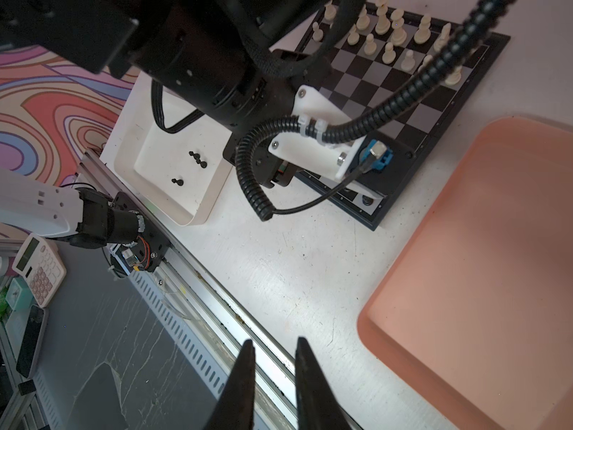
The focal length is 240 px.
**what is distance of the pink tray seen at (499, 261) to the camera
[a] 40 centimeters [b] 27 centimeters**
[b]

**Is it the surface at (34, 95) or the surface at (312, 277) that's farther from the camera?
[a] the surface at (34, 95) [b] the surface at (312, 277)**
[a]

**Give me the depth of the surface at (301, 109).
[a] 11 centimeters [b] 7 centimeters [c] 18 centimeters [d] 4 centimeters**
[c]

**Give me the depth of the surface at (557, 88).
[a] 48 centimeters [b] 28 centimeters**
[b]

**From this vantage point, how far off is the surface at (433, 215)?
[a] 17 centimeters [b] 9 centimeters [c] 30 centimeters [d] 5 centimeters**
[c]

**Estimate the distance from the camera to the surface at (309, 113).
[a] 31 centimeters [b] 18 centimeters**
[b]

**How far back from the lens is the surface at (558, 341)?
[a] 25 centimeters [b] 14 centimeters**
[a]

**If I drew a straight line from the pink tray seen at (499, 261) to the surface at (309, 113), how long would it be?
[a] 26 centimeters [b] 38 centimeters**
[a]

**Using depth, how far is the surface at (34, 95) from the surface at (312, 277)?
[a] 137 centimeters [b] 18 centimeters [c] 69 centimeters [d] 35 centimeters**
[c]

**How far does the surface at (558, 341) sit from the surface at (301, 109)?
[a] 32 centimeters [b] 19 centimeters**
[a]

